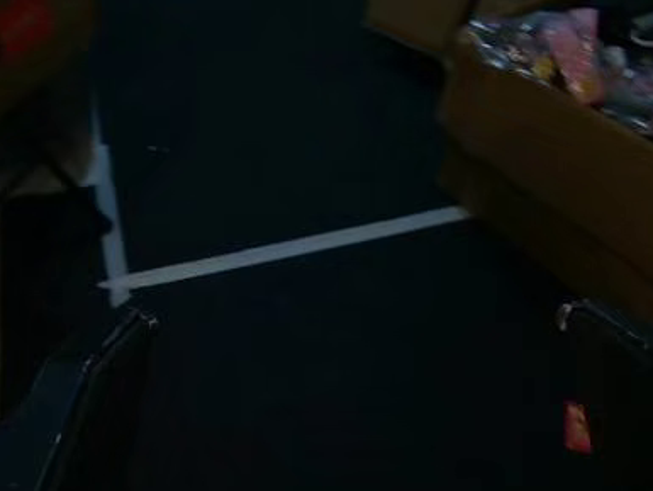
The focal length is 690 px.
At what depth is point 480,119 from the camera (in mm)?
1134

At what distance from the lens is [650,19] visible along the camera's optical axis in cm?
108.5

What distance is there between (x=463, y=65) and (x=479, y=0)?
442 millimetres

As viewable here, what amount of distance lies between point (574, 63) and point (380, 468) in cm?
62.7

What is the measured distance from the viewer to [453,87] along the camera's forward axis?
115.7 cm

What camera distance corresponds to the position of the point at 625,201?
3.218 feet

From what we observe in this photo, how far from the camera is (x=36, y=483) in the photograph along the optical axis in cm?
6.7

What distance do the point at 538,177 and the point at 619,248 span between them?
16.1 cm

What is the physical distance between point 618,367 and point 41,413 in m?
0.072

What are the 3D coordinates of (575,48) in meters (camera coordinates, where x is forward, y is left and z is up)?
(0.998, -0.356, 0.282)

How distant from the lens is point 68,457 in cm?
7.2

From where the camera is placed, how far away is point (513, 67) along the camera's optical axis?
1.034 meters

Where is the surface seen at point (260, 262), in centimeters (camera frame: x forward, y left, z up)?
(122.1, 11.8, -3.1)

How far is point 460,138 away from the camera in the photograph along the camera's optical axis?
3.907 ft

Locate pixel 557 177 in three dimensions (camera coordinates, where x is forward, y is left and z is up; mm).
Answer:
(1058, -348, 102)

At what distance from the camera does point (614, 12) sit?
44.58 inches
